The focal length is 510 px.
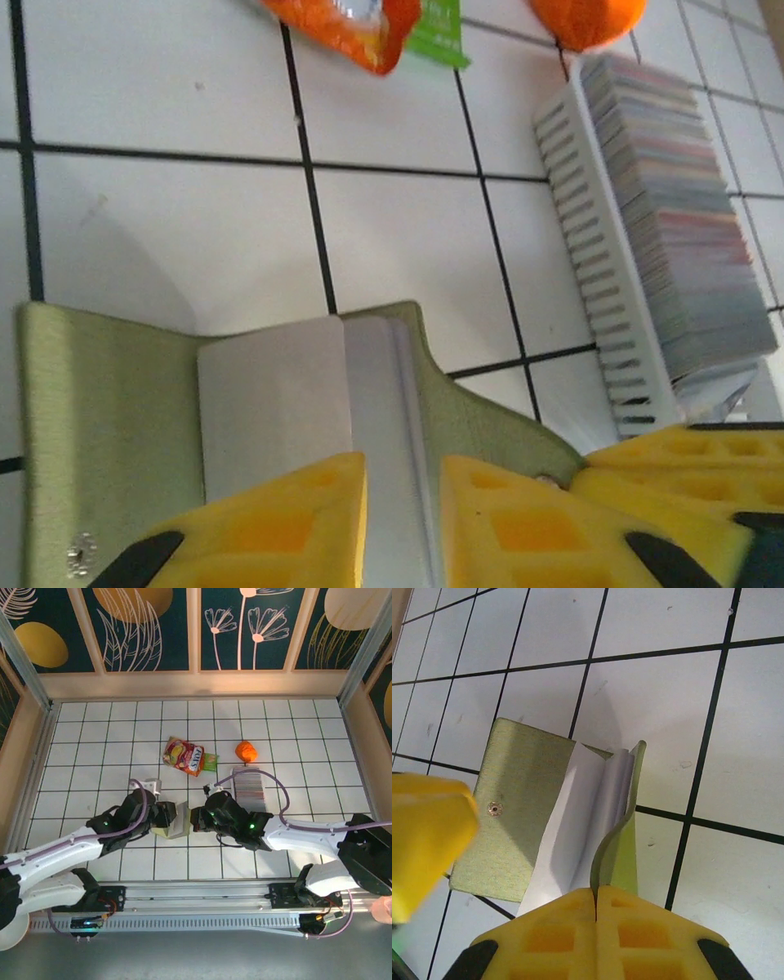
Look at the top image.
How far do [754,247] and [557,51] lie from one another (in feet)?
0.79

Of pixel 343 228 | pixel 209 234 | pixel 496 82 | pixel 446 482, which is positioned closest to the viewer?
pixel 446 482

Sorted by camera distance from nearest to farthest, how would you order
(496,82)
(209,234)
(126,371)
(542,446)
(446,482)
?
1. (446,482)
2. (542,446)
3. (126,371)
4. (209,234)
5. (496,82)

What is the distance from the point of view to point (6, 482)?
143mm

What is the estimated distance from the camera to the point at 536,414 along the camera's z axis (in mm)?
251

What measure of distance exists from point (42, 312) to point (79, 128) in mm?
67

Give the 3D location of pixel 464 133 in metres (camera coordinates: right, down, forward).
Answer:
(0.039, -0.086, 0.272)

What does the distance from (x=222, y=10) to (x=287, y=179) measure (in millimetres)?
78

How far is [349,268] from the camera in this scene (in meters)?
0.22

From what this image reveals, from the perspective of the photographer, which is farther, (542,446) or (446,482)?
(542,446)

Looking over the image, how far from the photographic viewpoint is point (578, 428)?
26.2cm

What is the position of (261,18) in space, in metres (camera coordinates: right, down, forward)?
(-0.058, -0.123, 0.224)

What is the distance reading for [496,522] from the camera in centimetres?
6.9

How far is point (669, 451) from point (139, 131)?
0.651ft

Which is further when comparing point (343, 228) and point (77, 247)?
point (343, 228)

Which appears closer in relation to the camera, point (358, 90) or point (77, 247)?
point (77, 247)

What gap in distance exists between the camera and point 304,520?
2.76 inches

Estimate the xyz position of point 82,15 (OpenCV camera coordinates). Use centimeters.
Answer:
(-11.3, -10.2, 18.5)

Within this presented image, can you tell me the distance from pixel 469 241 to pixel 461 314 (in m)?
0.04

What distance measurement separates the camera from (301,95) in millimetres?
225

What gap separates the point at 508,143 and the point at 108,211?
20.7 cm

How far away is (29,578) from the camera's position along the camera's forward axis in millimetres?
139

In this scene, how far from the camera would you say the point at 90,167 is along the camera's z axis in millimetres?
174
